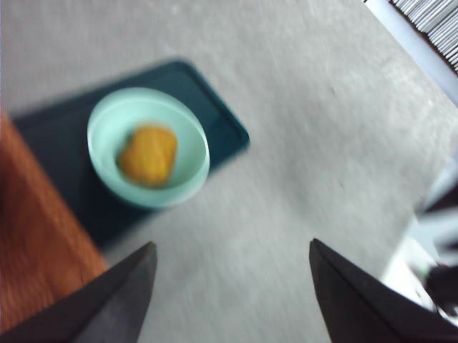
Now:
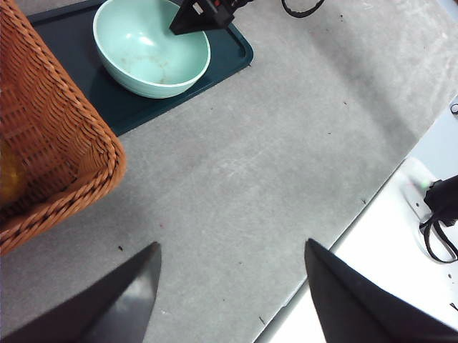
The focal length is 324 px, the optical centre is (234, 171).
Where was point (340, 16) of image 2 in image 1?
[332, 90]
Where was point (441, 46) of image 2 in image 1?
[428, 113]
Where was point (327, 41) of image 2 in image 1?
[320, 118]
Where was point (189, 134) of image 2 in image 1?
[185, 238]
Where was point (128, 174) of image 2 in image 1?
hidden
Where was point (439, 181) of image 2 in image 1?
[438, 265]
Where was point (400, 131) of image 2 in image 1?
[396, 210]
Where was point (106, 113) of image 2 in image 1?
[96, 224]
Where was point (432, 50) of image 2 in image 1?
[420, 119]
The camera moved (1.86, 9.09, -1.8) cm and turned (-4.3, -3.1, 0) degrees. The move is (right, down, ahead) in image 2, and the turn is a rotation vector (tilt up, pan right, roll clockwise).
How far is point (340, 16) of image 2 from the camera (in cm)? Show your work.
Same point in image 1: (332, 90)
Lens distortion: small
Without the rotation = (332, 90) rotated by (4.3, 3.1, 0) degrees = (354, 62)
Shift in y = 62 - 16 = 46 px
Pixels from centre = 62 - 171 = -109 px
Depth = (focal length * move down - pixels from centre * move ahead) / shift = (324 * 9.09 - (-109) * (-1.8)) / 46 = (2945.16 - 196.2) / 46 = 2748.96 / 46 = 59.8 cm
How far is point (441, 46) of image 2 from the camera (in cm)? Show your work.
Same point in image 1: (428, 113)
Lens distortion: small
Without the rotation = (428, 113) rotated by (4.3, 3.1, 0) degrees = (456, 85)
Shift in y = 85 - 46 = 39 px
Pixels from centre = 85 - 171 = -86 px
Depth = (focal length * move down - pixels from centre * move ahead) / shift = (324 * 9.09 - (-86) * (-1.8)) / 39 = (2945.16 - 154.8) / 39 = 2790.36 / 39 = 71.5 cm
